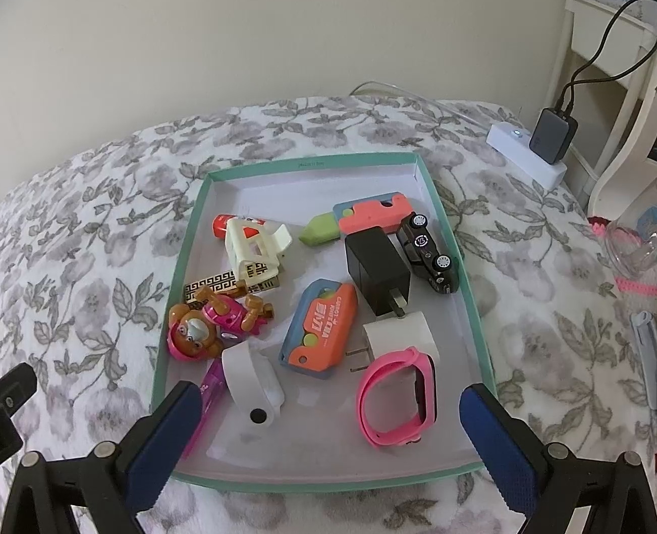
Tell me the distance between the spot at column 399, row 72 and the shallow teal-rimmed cardboard tray at column 475, row 313. Report lengths in millimeters. Write 'skip' for anything that's not in the picture. Answer: 454 mm
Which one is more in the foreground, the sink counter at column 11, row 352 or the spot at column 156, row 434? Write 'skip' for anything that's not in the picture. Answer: skip
